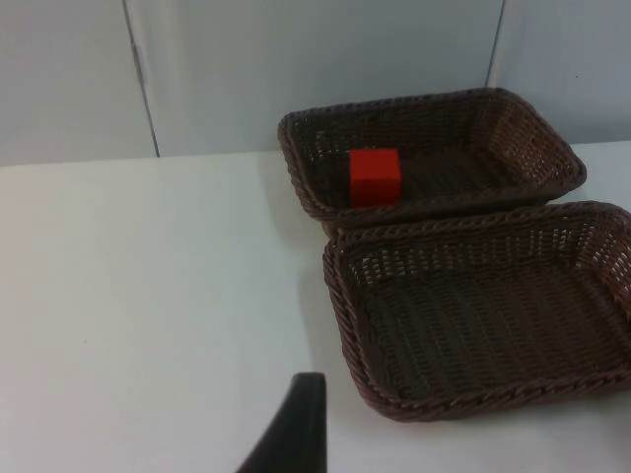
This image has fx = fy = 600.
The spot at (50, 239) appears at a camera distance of 63.1cm.
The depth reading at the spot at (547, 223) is 57.0cm.
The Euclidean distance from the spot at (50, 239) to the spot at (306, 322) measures 28.7cm.
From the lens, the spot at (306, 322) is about 55.4cm away.
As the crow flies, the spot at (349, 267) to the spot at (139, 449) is 22.6cm.
